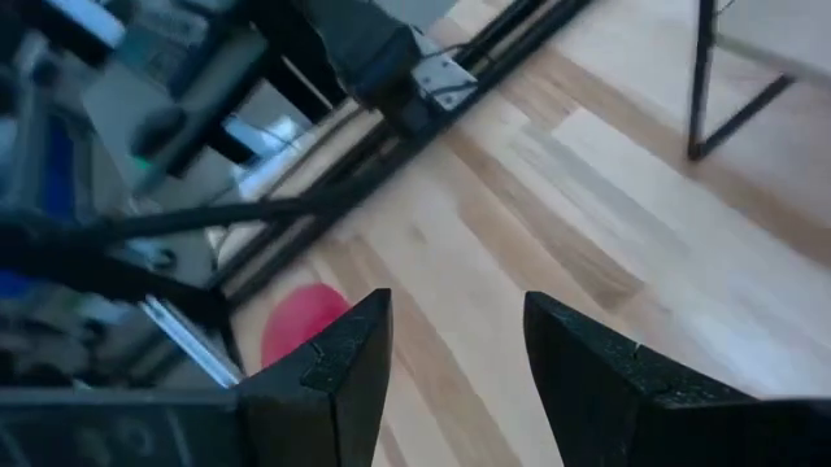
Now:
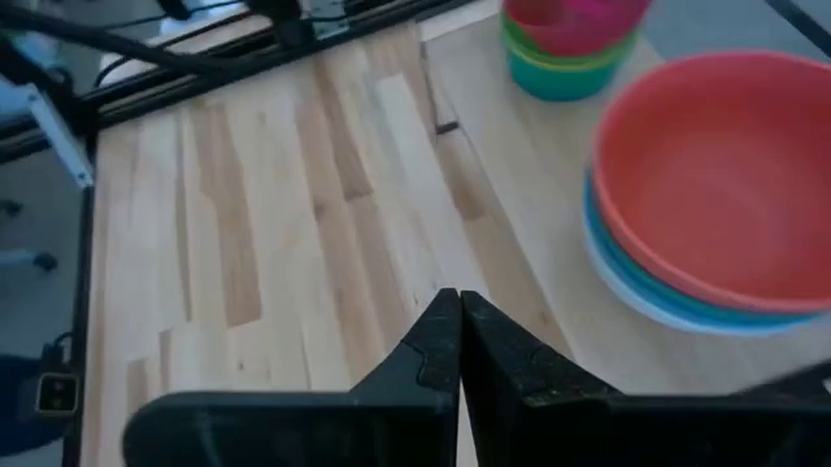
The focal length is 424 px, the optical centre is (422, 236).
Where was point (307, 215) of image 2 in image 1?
hidden
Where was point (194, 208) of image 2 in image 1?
hidden
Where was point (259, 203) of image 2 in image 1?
[469, 354]
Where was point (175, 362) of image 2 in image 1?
out of view
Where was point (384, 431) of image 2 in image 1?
on the gripper
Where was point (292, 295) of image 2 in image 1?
out of view
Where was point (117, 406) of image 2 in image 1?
out of view
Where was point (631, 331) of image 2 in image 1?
out of view
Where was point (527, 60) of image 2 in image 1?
out of view
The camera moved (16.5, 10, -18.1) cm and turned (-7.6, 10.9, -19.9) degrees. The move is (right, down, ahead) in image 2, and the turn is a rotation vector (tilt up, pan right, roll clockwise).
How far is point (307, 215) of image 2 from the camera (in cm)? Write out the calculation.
Same point in image 1: hidden, so can't triangulate
Depth ≈ 56.5 cm
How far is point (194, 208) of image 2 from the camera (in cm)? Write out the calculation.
Same point in image 1: hidden, so can't triangulate
Depth ≈ 59.8 cm
